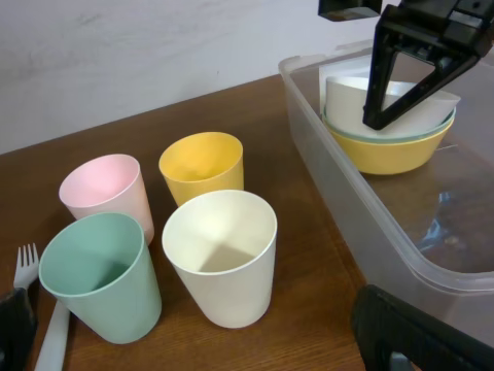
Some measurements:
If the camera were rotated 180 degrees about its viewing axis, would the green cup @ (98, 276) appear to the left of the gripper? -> no
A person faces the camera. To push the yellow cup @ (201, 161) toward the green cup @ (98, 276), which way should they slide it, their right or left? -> right
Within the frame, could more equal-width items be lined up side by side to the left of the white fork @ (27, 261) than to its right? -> no
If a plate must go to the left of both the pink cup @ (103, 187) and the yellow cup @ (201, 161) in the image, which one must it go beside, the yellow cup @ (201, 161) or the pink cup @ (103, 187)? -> the pink cup
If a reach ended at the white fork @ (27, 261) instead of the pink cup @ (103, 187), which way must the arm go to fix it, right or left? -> right
